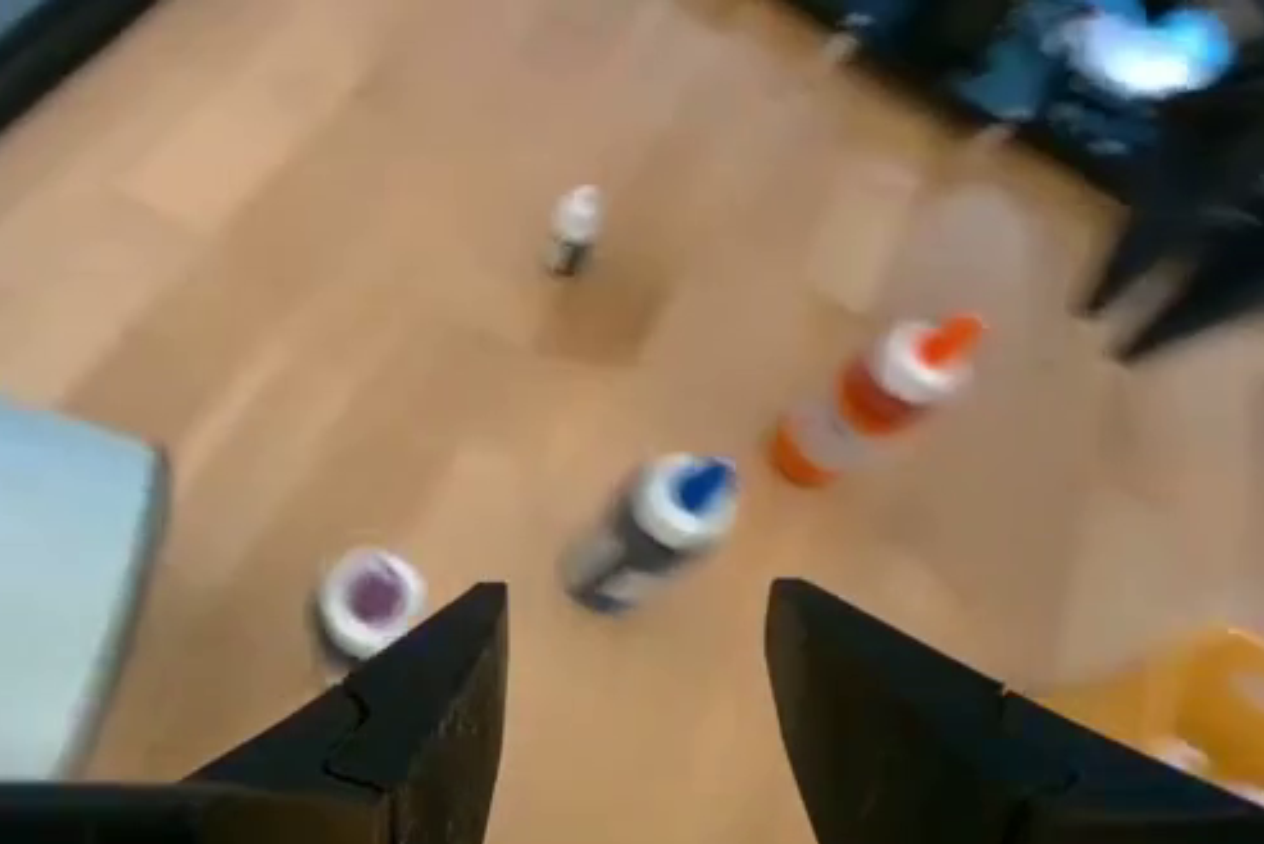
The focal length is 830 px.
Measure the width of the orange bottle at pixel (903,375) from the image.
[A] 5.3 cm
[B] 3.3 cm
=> [B]
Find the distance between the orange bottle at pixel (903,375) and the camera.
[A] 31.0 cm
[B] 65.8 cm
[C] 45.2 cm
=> [A]
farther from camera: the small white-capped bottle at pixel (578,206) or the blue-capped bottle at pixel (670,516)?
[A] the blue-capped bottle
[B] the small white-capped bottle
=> [B]
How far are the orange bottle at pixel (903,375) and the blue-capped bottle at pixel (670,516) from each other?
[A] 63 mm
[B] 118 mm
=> [B]
